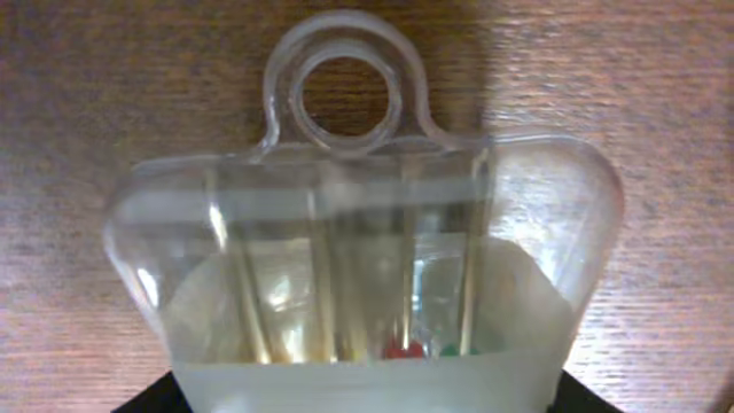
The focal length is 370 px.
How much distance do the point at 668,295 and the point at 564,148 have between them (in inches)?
2.17

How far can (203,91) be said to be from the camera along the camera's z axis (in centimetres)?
7.2

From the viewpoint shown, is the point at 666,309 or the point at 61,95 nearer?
the point at 61,95

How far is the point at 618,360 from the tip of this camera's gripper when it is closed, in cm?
7.8

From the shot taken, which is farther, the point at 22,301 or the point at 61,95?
the point at 22,301

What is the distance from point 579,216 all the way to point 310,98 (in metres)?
0.068

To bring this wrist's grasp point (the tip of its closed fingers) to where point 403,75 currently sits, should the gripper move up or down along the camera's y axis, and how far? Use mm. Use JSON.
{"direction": "up", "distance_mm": 60}

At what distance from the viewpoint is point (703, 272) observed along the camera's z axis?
0.312ft

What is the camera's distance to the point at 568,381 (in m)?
0.064

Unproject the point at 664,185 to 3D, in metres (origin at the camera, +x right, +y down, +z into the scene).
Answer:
(0.068, -0.004, 0.083)

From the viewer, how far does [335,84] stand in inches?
2.83

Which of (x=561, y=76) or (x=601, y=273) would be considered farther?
(x=601, y=273)

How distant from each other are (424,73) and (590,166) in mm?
43

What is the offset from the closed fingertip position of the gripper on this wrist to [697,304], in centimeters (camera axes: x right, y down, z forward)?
(9.1, -0.8, 0.5)

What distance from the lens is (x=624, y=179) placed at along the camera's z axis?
0.082 m

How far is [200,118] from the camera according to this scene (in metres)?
0.075

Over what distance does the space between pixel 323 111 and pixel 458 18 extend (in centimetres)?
3.0

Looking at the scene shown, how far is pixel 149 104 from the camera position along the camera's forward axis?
0.073 m

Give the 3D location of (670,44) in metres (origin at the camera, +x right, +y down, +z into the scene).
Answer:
(0.059, -0.031, 0.070)

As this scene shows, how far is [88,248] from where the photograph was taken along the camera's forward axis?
0.087m

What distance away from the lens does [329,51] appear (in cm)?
6.9

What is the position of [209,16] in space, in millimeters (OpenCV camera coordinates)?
(-28, -34, 66)

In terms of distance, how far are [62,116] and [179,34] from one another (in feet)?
0.098

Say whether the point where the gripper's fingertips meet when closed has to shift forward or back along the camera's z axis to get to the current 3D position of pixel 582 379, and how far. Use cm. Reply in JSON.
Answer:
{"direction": "forward", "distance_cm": 1.7}

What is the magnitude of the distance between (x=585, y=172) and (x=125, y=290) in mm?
113
